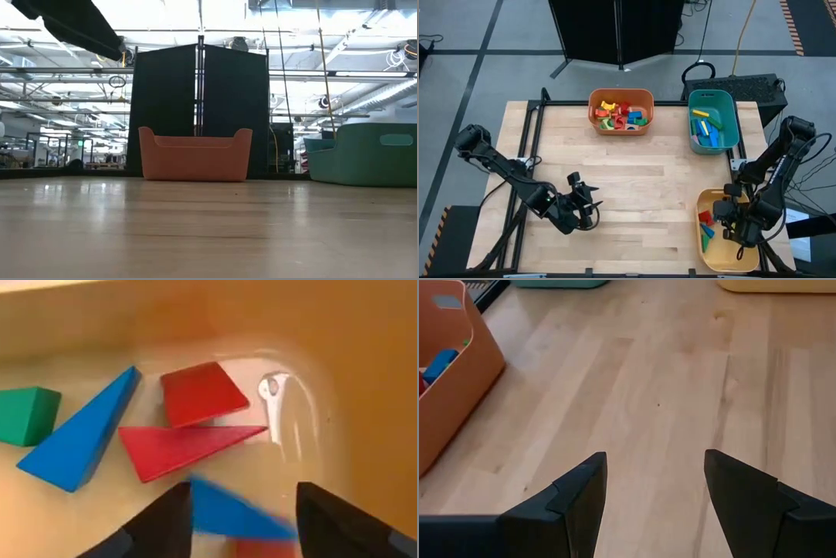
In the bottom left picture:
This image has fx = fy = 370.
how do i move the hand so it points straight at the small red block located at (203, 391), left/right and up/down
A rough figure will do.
left: 1 cm, up: 2 cm
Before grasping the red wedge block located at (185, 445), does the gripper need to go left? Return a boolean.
true
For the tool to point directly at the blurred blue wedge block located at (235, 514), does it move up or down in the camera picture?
down
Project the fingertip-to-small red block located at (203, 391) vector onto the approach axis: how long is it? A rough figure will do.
5 cm
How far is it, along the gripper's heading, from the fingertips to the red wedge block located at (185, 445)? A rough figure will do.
4 cm
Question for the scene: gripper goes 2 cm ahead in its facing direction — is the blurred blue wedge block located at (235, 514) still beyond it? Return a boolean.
true
